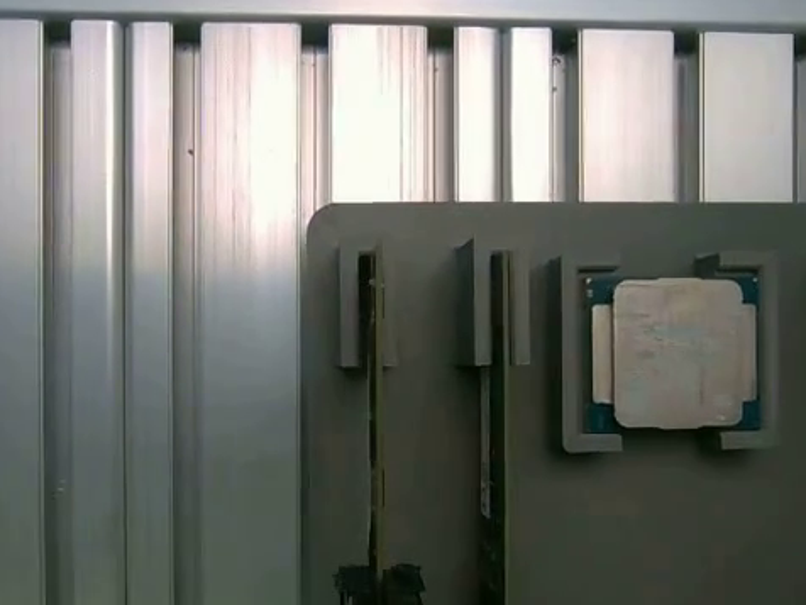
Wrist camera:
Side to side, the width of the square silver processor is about 42 mm.
